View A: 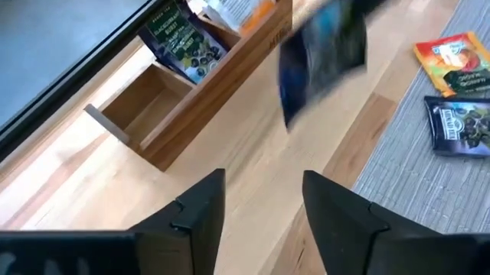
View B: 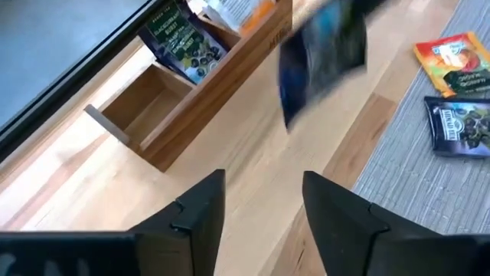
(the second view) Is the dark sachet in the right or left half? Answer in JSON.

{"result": "right"}

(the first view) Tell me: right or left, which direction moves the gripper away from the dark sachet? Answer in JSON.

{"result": "left"}

